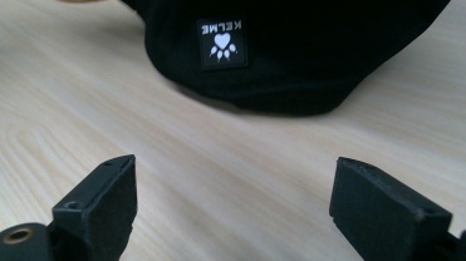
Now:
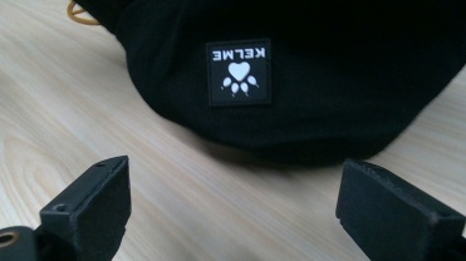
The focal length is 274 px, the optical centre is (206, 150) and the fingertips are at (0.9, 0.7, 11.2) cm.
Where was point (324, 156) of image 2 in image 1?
[293, 103]
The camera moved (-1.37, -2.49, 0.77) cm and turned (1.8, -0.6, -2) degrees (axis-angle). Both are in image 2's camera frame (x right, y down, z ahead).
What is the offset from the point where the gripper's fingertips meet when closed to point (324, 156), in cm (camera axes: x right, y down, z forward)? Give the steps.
In image 1: (293, 103)
Lens distortion: small
Without the rotation = (293, 103) rotated by (-1.8, 0.6, 2) degrees = (297, 115)
Disparity in y = 115 - 156 = -41 px
Pixels from centre = 115 - 150 = -35 px
Depth = (focal length * move down - pixels from centre * move ahead) / disparity = (274 * (-2.49) - (-35) * 0.77) / (-41) = (-682.26 - (-26.95)) / (-41) = -655.31 / (-41) = 16.0 cm
Right of the camera = (x - centre x) * depth / focal length = (324 - 206) * 16.0 / 274 = 6.9 cm
Down from the camera = (y - centre y) * depth / focal length = (156 - 150) * 16.0 / 274 = 0.4 cm
Offset = (right, down, depth) - fingertips = (6.9, 0.4, 16.0) - (0.9, 0.7, 11.2) = (6.0, -0.3, 4.8) cm
If I closed now, would that point be between the fingertips? no
